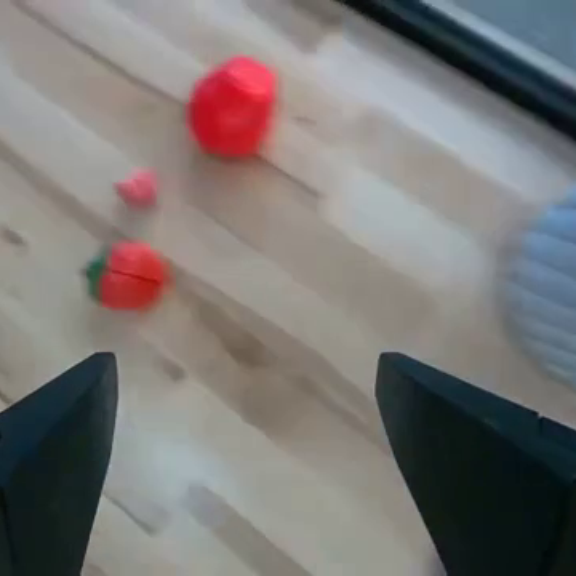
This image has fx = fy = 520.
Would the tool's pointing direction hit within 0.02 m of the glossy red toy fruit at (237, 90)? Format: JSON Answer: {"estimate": false}
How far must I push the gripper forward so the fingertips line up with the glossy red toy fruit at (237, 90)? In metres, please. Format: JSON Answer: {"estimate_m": 0.231}
